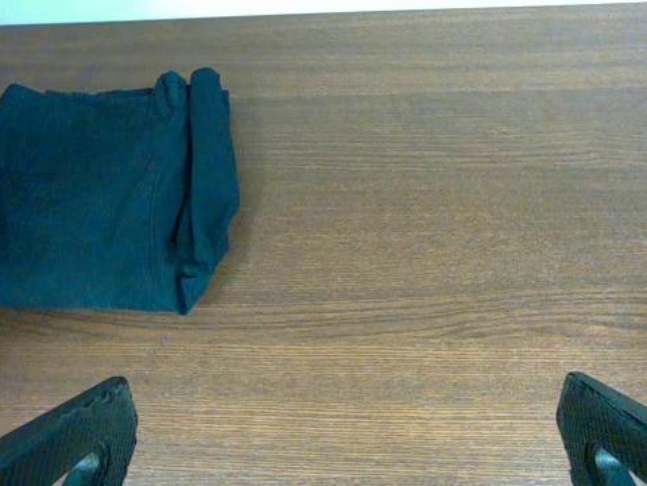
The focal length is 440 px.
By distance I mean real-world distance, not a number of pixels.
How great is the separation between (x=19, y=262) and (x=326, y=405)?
275mm

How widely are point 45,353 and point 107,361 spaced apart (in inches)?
2.24

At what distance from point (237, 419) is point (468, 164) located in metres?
0.314

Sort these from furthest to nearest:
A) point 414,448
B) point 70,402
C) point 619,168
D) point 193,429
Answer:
point 619,168
point 193,429
point 414,448
point 70,402

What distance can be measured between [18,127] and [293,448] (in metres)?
0.411

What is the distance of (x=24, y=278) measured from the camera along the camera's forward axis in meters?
0.363

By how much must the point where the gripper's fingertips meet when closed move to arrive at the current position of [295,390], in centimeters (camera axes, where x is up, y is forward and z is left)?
(-8.2, 25.1, 2.6)

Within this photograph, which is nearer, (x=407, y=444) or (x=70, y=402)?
(x=70, y=402)

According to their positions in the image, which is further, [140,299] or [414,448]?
[140,299]

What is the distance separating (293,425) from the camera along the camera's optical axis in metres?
0.334

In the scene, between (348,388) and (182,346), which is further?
(182,346)

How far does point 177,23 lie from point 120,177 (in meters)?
0.289

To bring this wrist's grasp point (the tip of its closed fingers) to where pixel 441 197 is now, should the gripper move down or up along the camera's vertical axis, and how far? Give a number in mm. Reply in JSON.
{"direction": "up", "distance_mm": 77}

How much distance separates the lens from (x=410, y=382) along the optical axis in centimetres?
33.9

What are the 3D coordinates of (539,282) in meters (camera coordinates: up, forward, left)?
(-0.034, 0.365, -0.187)

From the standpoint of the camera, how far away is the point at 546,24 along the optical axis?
0.515m

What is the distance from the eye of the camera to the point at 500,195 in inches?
16.14

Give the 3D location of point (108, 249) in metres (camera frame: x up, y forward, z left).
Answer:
(-0.005, 0.365, 0.173)

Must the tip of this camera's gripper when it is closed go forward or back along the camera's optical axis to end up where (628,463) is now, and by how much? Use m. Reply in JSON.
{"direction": "back", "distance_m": 0.025}

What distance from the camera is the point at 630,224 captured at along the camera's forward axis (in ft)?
1.249

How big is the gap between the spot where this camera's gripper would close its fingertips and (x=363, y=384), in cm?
26.0

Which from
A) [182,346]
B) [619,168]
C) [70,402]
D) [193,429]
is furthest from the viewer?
[619,168]

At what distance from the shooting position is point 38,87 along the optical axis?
1.800 feet

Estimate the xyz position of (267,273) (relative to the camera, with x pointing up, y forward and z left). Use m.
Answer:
(-0.027, 0.397, 0.049)

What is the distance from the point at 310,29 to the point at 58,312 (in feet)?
1.389

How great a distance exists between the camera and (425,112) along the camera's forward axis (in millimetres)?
468

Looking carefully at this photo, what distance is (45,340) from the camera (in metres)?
0.389
